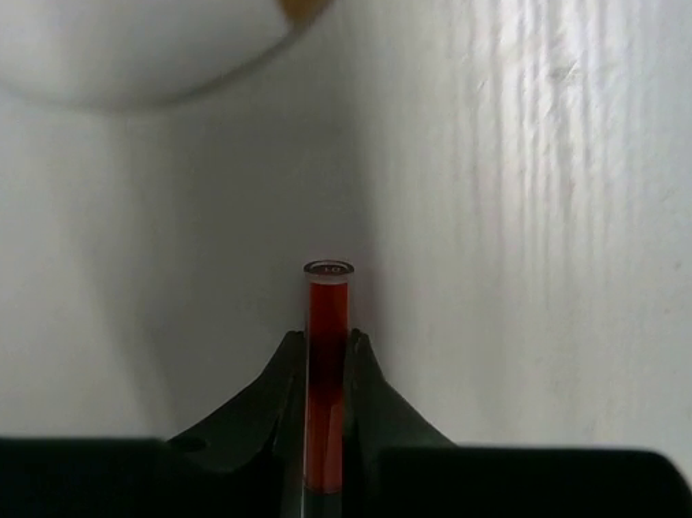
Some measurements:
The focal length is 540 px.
> How far is point column 420, row 73 from me, looking through this camera? [centimeters] No need to be exact.
Approx. 13 cm.
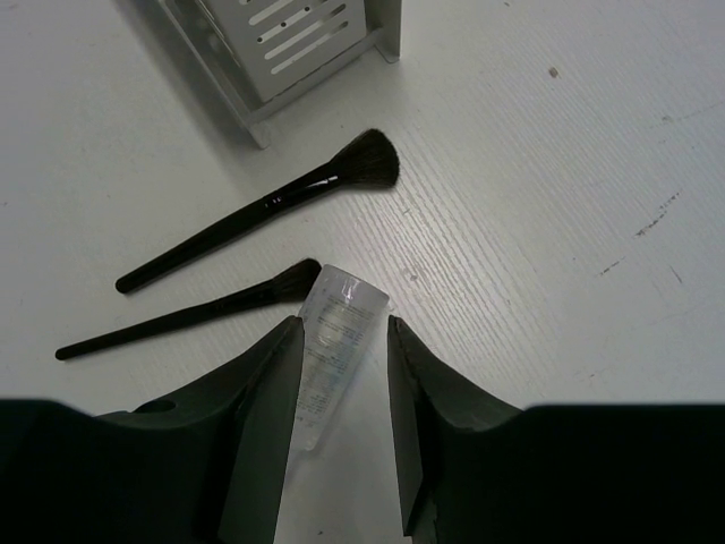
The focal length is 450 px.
> How far is point column 276, row 132 from me, looking through this camera? [centimeters] No need to be exact.
Approx. 29 cm.
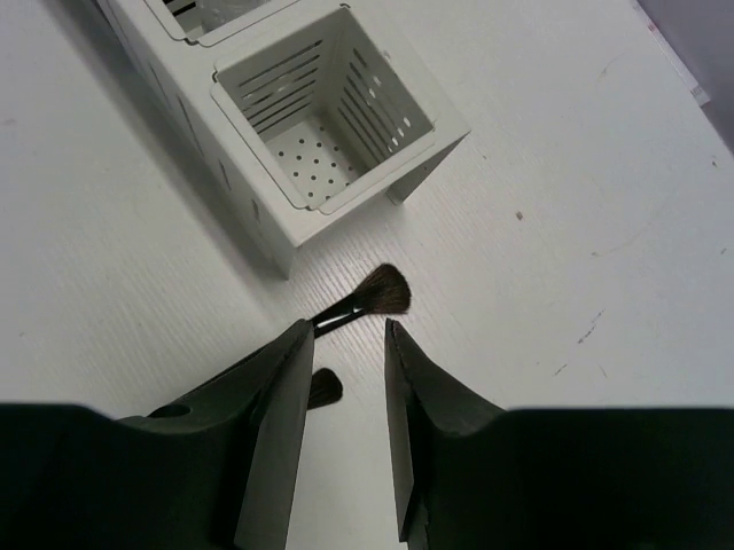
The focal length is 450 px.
> How far is point column 168, row 324 from me, looking through this camera? [centimeters] No need to be exact.
Approx. 31 cm.
